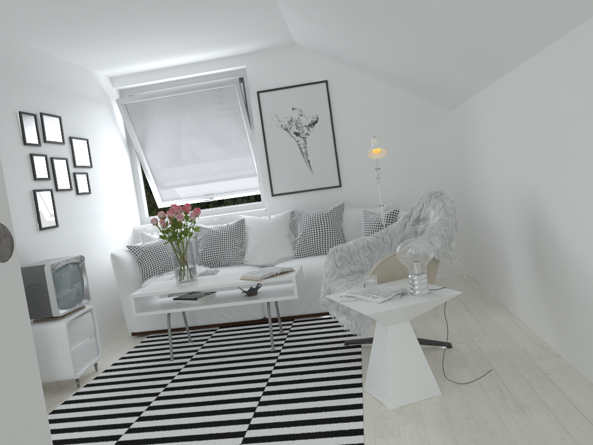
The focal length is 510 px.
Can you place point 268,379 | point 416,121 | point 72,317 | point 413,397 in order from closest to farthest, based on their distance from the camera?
point 413,397 → point 268,379 → point 72,317 → point 416,121

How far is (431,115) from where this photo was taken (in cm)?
503

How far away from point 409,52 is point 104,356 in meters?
3.26

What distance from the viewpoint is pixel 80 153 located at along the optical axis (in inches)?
179

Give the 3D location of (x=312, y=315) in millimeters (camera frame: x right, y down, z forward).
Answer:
(133, 775, 4280)

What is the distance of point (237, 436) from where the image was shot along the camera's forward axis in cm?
242

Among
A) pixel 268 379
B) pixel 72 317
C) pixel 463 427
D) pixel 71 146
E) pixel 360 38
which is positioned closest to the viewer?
pixel 463 427

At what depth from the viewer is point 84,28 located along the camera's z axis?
381cm

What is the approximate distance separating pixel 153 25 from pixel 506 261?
3.18 m

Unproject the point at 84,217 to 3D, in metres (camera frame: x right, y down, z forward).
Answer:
(-1.85, -0.04, 4.49)

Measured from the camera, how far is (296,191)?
5240 mm

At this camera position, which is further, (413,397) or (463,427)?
(413,397)

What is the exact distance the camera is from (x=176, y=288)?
3692 millimetres

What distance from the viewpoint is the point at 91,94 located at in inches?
193

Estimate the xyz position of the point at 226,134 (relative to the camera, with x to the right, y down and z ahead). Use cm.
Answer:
(-75, -94, 545)

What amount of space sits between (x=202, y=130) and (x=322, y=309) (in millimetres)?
2399

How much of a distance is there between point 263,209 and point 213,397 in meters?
2.60

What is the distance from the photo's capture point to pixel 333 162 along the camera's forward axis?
5.17 metres

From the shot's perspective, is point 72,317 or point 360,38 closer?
point 72,317

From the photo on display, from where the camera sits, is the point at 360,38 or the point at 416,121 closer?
the point at 360,38

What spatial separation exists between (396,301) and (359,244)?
111 centimetres

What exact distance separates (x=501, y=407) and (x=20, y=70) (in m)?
3.91

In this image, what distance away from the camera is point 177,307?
3.70 m
